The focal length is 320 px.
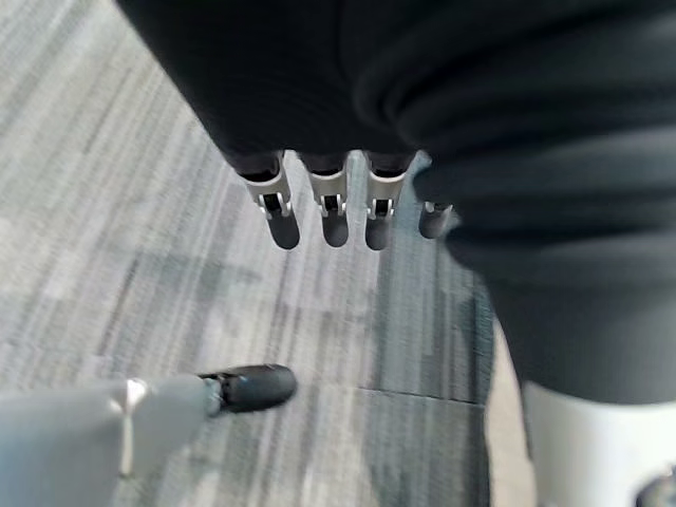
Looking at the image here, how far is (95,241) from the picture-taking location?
0.48 meters

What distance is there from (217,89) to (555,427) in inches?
4.09

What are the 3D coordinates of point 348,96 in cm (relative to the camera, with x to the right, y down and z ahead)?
(0.0, -3.7, 7.0)

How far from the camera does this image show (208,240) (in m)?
0.53

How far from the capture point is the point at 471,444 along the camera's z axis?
0.53 m

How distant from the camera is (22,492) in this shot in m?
0.15

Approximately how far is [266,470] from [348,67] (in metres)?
0.53

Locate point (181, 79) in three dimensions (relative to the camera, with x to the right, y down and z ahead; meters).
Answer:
(-0.036, -0.040, 0.070)

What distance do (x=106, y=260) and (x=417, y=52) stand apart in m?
0.56

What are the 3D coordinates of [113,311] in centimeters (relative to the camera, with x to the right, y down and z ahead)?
(-33.7, 6.8, 46.2)

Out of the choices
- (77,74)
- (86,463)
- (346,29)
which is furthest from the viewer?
(77,74)

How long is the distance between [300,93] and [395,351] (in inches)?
20.35

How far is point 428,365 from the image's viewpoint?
1.800 ft

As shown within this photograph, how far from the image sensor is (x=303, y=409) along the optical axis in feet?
1.59

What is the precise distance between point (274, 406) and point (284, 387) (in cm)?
3.1

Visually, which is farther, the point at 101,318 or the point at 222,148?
the point at 101,318

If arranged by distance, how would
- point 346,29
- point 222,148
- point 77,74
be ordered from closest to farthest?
point 346,29
point 222,148
point 77,74

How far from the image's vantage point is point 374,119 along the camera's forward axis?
0.07 meters

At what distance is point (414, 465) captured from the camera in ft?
1.62

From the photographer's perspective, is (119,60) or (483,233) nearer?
(483,233)

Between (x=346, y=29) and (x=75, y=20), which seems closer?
(x=346, y=29)

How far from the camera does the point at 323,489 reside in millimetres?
461
